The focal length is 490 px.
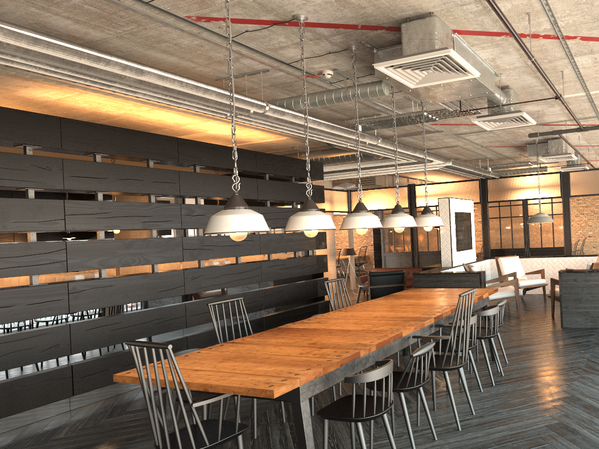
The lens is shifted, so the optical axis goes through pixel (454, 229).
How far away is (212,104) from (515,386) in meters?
3.74

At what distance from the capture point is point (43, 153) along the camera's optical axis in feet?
19.5

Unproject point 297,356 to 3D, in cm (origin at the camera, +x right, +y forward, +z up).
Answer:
(-95, 296, -77)

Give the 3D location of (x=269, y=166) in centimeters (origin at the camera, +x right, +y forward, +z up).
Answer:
(-266, 703, 90)

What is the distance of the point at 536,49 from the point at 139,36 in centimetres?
322

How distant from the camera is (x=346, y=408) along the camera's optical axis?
294cm

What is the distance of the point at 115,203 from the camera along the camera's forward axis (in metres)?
4.96

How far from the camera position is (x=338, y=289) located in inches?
540

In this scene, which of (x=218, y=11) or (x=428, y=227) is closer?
(x=218, y=11)

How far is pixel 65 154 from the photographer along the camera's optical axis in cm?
609

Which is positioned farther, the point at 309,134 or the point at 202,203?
the point at 202,203

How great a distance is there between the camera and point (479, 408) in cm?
407

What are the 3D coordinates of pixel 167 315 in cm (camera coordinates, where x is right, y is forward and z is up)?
(-320, 543, -96)

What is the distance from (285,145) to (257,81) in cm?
360

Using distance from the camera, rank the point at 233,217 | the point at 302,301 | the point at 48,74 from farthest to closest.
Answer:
the point at 302,301
the point at 48,74
the point at 233,217

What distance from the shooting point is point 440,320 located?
14.1 ft

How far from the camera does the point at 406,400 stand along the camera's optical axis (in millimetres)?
4372

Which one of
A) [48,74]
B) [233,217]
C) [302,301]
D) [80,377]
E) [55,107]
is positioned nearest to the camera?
[233,217]

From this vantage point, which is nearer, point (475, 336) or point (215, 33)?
point (215, 33)

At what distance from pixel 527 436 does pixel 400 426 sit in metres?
0.99

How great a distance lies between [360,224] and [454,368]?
4.47ft

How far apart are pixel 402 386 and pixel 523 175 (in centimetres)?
879

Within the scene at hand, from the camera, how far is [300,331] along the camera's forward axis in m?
3.72
